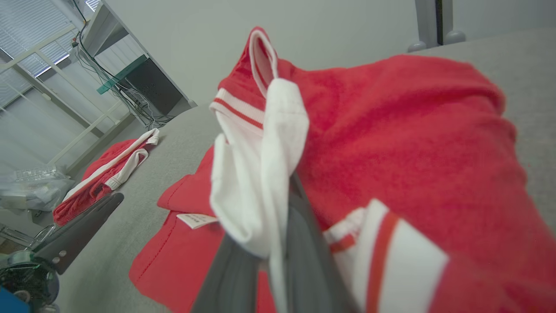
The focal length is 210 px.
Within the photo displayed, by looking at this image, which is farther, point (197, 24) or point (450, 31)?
point (197, 24)

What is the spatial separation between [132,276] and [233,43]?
687 mm

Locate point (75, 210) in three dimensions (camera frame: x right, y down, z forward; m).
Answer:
(-0.362, 0.102, 0.367)

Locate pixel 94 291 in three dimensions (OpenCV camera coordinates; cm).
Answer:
(-19.1, 14.4, 21.1)

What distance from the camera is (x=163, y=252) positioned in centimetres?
19.5

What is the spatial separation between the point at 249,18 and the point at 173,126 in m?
0.382

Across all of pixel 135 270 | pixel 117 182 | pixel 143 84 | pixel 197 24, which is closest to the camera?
pixel 135 270

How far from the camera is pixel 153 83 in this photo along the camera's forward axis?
2038mm

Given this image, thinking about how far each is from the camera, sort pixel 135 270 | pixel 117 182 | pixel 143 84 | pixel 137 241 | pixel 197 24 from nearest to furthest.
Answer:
pixel 135 270 < pixel 137 241 < pixel 117 182 < pixel 197 24 < pixel 143 84

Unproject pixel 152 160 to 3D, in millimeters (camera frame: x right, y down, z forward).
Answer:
(-219, 11, 373)

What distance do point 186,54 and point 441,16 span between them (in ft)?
2.674

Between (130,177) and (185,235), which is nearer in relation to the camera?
(185,235)

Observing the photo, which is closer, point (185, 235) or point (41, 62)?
point (185, 235)

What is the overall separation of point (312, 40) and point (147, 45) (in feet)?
2.315

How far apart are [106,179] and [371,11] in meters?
0.629

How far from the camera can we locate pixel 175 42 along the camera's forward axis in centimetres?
80.4

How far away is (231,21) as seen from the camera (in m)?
0.634

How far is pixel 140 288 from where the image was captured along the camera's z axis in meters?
0.177

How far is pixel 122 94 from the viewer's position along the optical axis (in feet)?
6.262

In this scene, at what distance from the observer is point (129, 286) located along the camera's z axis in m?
0.190

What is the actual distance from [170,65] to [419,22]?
2.978ft

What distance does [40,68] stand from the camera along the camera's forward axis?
2032 mm

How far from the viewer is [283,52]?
0.628 metres
